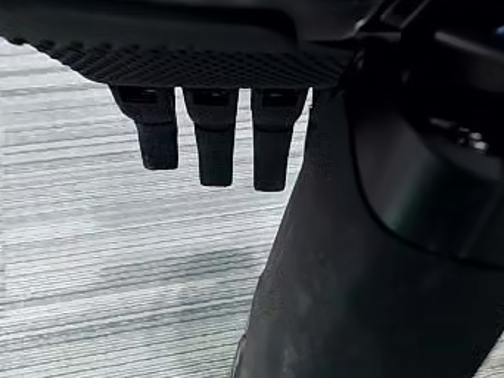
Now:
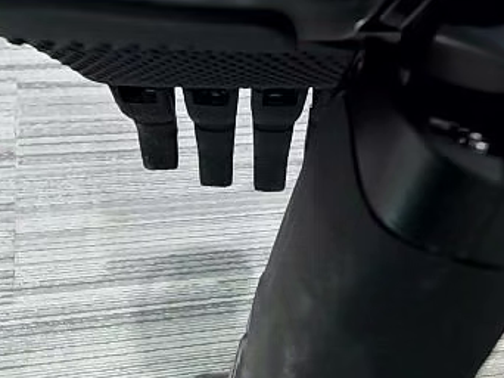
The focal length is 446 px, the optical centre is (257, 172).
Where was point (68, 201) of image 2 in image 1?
[58, 208]
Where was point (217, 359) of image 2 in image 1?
[220, 363]
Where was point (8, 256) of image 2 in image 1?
out of view
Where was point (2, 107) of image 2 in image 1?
out of view
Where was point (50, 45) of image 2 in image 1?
on the gripper
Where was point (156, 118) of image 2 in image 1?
on the gripper
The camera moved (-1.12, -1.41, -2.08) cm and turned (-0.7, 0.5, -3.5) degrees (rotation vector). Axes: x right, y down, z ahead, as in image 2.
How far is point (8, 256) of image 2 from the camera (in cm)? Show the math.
Same point in image 1: out of view, so can't triangulate
Estimated depth ≈ 52.9 cm
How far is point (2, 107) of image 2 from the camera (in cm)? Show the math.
Same point in image 1: out of view, so can't triangulate
Estimated depth ≈ 57.5 cm
